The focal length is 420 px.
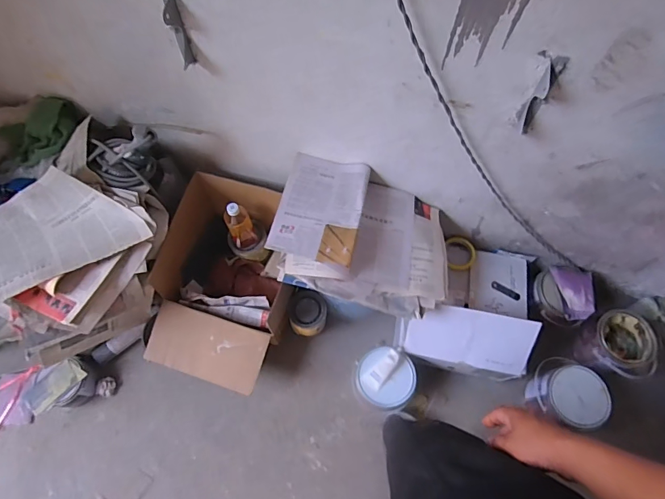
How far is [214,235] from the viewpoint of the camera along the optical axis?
1373 millimetres

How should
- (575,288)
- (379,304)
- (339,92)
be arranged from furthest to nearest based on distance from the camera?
(575,288)
(379,304)
(339,92)

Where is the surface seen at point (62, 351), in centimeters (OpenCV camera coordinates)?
(-69.1, 26.1, 107.7)

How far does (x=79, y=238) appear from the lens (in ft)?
3.330

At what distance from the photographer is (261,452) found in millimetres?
1194

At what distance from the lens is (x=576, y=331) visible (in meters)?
1.269

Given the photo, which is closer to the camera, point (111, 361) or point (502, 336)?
point (502, 336)

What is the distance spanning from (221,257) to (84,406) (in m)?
0.582

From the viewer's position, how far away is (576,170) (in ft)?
2.965

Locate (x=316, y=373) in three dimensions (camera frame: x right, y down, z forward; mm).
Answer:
(-48, 380, 1289)

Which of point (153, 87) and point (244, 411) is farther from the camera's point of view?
point (244, 411)

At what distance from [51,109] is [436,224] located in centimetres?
103.7

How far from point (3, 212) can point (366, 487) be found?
3.859 ft

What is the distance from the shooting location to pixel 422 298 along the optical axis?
1.009 meters

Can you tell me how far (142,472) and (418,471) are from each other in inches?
37.89

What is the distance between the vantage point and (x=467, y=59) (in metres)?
0.712

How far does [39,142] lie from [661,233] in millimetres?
1571

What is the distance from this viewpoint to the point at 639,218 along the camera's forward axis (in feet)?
3.289

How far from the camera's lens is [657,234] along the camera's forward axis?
1.053 metres

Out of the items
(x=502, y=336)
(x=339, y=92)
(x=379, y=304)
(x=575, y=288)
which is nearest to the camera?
(x=339, y=92)

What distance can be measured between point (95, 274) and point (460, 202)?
3.002 ft

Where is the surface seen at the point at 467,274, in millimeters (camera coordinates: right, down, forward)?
(395, 74, 1229)

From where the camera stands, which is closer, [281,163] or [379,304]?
[379,304]
